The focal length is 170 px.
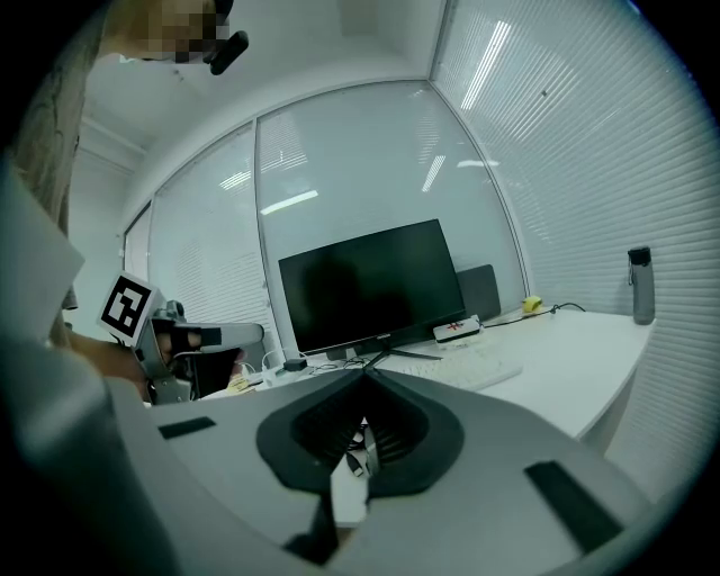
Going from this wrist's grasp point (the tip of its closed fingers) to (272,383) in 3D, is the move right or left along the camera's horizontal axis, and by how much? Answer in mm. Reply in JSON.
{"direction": "left", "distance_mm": 307}

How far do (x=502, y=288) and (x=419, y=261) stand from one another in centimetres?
51.3

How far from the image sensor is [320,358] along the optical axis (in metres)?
0.731

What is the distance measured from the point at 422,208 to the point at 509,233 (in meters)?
0.487

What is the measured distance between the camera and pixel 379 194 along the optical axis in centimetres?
74.8

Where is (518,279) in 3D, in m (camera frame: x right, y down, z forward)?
(0.793, -0.036, 0.696)

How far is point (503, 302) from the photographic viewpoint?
70.0 centimetres

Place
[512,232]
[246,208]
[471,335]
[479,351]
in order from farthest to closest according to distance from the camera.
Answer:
[246,208]
[512,232]
[471,335]
[479,351]

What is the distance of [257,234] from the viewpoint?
77.0cm

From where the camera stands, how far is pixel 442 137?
2.406 ft

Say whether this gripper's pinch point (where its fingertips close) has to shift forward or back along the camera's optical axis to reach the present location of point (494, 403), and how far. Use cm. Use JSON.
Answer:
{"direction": "back", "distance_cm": 5.9}

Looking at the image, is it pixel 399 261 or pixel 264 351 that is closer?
pixel 399 261

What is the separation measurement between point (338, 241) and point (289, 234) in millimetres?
248

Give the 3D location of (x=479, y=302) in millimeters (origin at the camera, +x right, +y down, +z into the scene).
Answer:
(512, 68, 663)

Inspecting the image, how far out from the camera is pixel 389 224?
2.438ft

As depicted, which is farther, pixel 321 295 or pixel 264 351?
pixel 264 351

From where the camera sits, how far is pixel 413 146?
74.2 centimetres

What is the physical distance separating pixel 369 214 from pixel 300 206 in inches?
13.57

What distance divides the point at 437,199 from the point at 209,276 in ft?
4.277

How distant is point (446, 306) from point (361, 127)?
3.418 feet

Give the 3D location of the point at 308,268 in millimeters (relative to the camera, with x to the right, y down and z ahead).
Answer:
(-194, -65, 589)

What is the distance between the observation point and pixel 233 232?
0.787 metres

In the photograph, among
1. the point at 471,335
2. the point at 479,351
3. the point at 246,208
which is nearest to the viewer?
the point at 479,351

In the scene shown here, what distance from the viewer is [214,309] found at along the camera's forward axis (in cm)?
78.8

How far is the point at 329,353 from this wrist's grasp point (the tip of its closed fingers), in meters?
0.654

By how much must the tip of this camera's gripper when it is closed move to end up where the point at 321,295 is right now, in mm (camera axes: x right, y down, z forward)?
(-139, -23, 475)
